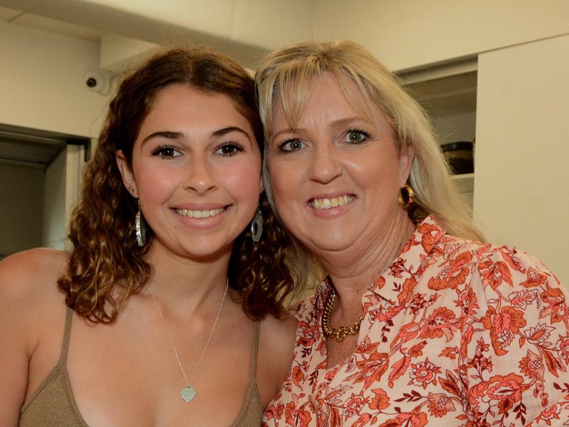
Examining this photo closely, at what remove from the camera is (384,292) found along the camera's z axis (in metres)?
1.53

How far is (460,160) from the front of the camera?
132 inches

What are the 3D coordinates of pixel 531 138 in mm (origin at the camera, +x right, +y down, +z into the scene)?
(1003, -305, 2855)

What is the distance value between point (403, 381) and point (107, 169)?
103cm

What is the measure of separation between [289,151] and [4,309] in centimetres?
79

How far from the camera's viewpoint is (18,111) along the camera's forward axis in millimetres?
4137

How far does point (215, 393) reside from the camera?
5.95 feet

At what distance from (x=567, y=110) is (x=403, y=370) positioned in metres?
1.77

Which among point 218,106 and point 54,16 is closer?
point 218,106

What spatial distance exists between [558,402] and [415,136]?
69 centimetres

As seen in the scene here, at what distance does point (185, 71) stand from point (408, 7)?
190 cm

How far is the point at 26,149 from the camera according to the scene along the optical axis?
443cm

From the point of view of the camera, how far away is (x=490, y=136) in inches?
118

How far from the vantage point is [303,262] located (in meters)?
2.13

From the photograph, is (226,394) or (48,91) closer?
(226,394)

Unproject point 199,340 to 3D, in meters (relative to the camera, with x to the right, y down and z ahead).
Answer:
(-0.23, 0.35, 1.92)

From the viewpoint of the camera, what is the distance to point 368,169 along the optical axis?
1585 millimetres

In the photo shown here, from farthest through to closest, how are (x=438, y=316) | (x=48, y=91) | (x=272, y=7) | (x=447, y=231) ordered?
(x=48, y=91)
(x=272, y=7)
(x=447, y=231)
(x=438, y=316)

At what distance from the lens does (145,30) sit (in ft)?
10.5

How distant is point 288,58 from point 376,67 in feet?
0.72

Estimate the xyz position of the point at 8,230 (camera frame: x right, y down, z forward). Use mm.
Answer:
(-1696, 107, 4329)

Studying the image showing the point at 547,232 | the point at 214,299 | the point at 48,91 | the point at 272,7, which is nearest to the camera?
the point at 214,299

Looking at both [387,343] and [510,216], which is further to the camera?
[510,216]
